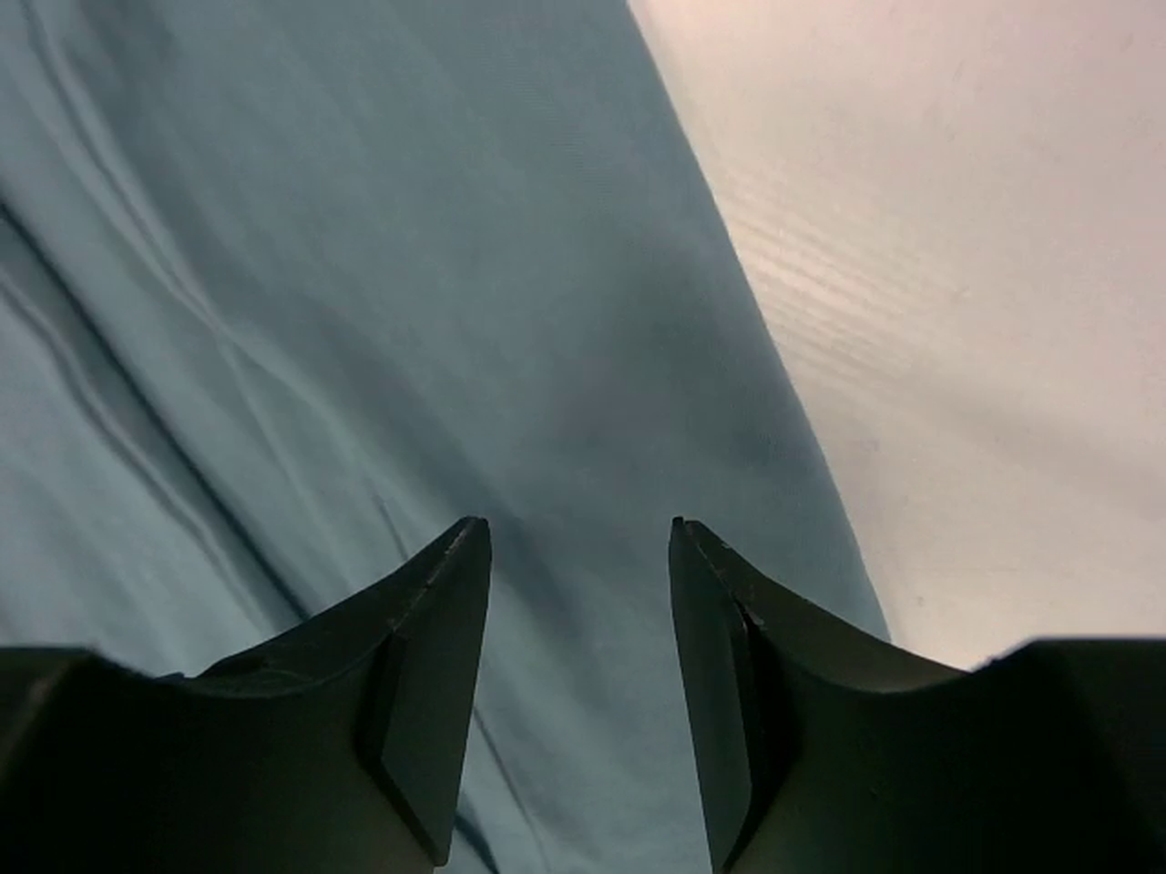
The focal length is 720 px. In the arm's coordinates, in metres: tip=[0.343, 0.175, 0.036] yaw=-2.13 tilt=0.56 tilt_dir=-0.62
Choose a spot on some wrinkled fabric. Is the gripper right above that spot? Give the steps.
Wrinkled fabric: pixel (361, 272)
Going straight down, the gripper lands at: (574, 491)
Gap right in the image: about -0.048 m
Gap up in the image: about 0.052 m
Image right, in the arm's axes = (cos(yaw), sin(yaw)) = (cos(-2.13), sin(-2.13)) = (-0.531, -0.848)
Image up, in the arm's axes = (-sin(yaw), cos(yaw)) = (0.848, -0.531)
Move = gap right * image right + gap up * image up = -0.048 * (-0.531, -0.848) + 0.052 * (0.848, -0.531) = (0.070, 0.013) m
Goal = tip + move = (0.343, 0.175) + (0.070, 0.013) = (0.413, 0.188) m
Length of the move = sqrt(0.070^2 + 0.013^2) = 0.071 m
Lined up (within 0.02 m)? 0.071 >= 0.02, so no
